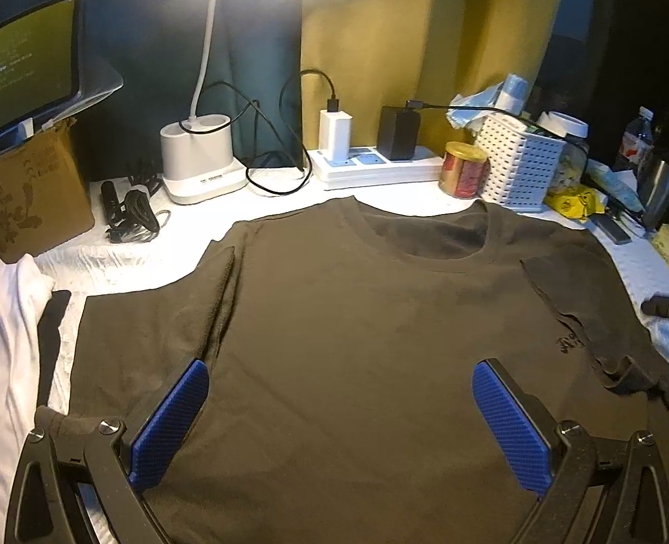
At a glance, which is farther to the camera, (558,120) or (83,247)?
(558,120)

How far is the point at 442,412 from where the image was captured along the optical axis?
170mm

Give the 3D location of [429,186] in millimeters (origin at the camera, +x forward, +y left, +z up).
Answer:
(389, -125, 113)

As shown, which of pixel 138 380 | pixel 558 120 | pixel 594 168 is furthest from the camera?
pixel 594 168

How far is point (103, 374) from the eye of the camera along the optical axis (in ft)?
0.527

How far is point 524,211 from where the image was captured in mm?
363

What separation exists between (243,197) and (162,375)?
0.736 feet

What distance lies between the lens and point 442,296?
0.787ft

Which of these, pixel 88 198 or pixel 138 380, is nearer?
pixel 138 380

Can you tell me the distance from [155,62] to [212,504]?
0.402 metres

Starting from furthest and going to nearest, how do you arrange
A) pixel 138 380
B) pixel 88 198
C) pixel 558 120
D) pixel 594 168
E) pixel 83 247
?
pixel 594 168 → pixel 558 120 → pixel 88 198 → pixel 83 247 → pixel 138 380

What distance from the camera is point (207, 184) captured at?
0.327 metres

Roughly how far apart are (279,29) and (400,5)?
0.453 ft

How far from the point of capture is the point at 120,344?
0.180 m

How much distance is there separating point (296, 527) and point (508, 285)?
25.3 cm

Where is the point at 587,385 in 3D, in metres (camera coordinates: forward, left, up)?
(0.177, -0.204, -0.092)

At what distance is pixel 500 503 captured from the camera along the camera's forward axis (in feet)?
0.405

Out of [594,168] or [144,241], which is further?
[594,168]

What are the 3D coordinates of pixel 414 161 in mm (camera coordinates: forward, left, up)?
(384, -105, 146)

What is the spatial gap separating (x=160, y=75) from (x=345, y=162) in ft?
0.824

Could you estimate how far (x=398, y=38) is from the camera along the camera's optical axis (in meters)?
0.281

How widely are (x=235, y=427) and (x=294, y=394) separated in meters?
0.040

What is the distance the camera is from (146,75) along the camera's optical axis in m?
0.257
